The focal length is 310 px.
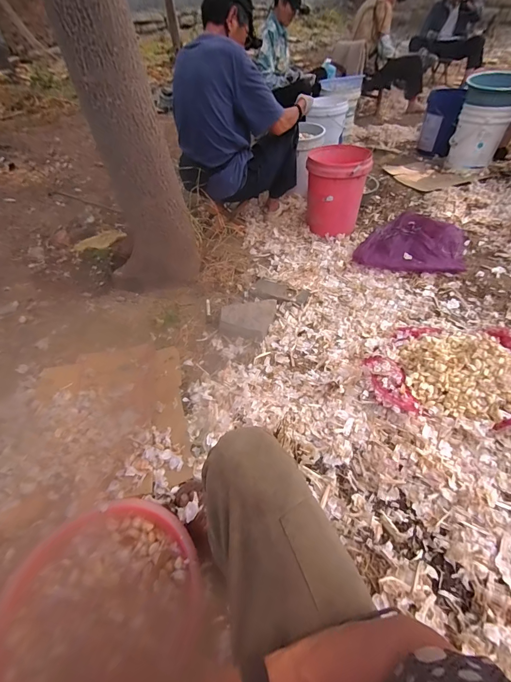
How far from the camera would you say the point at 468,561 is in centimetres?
75.0

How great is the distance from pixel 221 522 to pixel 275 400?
2.197 ft

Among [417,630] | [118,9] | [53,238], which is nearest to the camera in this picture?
[417,630]

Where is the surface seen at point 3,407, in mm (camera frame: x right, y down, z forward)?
(-899, 236, 1116)

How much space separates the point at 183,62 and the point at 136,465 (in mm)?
1532

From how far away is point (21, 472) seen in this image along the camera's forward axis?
36.02 inches

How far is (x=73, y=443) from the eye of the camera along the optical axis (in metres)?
0.971

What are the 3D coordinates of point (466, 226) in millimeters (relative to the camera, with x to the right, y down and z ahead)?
(1252, -679, 1857)

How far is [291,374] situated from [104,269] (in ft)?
4.441

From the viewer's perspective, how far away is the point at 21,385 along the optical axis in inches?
46.01

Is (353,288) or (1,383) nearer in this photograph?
(1,383)

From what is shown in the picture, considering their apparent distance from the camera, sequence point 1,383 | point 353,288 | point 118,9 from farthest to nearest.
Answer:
point 353,288 > point 1,383 > point 118,9

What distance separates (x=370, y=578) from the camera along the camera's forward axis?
0.712 meters

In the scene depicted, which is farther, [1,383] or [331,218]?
[331,218]

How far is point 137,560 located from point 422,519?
0.707 meters

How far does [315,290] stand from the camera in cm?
143.0

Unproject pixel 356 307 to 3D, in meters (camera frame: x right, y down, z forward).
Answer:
(0.448, -0.150, 1.391)

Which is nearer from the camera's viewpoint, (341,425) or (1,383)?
(341,425)

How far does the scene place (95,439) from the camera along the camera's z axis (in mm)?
980

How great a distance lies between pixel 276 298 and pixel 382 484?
83.3cm

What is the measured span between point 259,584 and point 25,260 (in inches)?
96.30

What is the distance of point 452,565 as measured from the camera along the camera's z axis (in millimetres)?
752

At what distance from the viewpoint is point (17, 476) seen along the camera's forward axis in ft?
2.986
